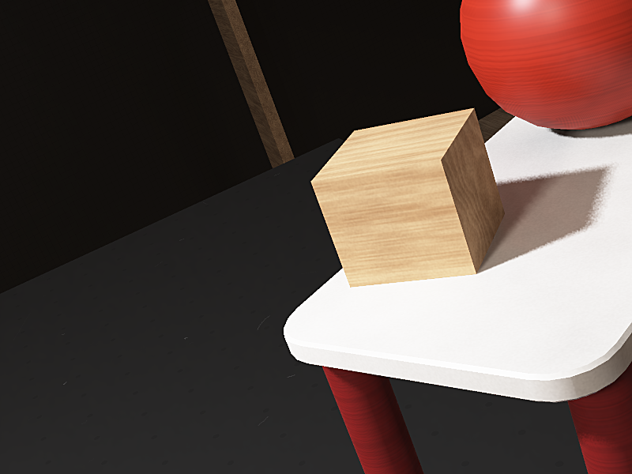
what depth is the block seen at 411,200 at
(A) 273 millimetres
(B) 467 millimetres
(C) 1375 millimetres
(D) 802 millimetres
A
In terms of depth, which comes first from the camera: the spot at pixel 554,77 or the spot at pixel 310,203?
(A) the spot at pixel 310,203
(B) the spot at pixel 554,77
B
Between the spot at pixel 333,213 and the spot at pixel 321,371, which is nearer the lens?
(A) the spot at pixel 333,213
(B) the spot at pixel 321,371
A
What's the depth of the spot at pixel 99,145 in this frame?
(A) 2959 millimetres
(B) 1476 millimetres
A
